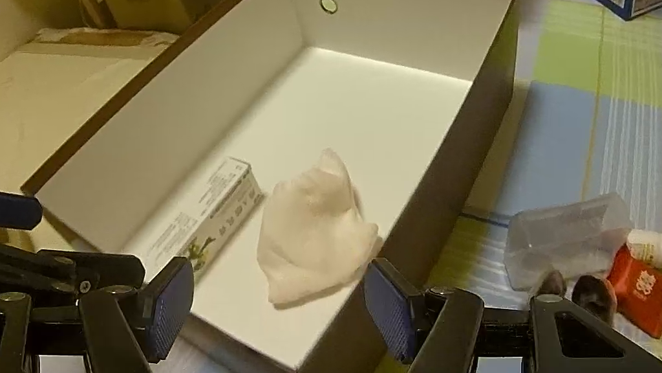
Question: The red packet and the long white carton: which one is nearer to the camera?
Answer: the red packet

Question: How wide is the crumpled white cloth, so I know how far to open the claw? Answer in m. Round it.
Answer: 0.08 m

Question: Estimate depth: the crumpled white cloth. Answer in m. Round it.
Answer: 0.33 m

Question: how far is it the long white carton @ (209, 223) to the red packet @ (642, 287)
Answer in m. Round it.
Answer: 0.31 m

